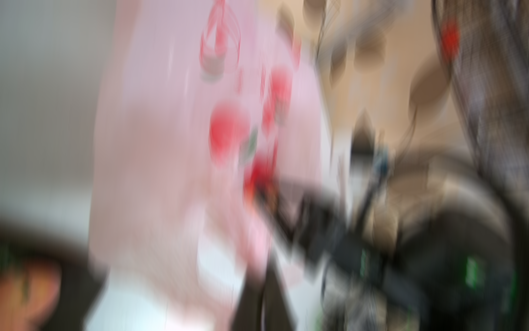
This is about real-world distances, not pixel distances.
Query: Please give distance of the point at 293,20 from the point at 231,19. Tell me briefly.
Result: Somewhere around 42.9 cm.
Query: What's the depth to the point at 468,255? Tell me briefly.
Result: 12.5 cm or so.
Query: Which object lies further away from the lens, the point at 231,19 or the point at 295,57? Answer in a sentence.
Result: I'd go with the point at 295,57.
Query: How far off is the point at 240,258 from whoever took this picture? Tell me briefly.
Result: Somewhere near 8.5 cm.
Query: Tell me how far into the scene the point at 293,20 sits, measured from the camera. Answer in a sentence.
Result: I'd say 55.1 cm.
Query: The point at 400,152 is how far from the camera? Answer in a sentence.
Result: Its depth is about 54.9 cm.
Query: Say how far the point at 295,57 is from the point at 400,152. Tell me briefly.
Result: Somewhere around 45.3 cm.
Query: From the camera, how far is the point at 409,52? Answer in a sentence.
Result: It's 52.8 cm away.
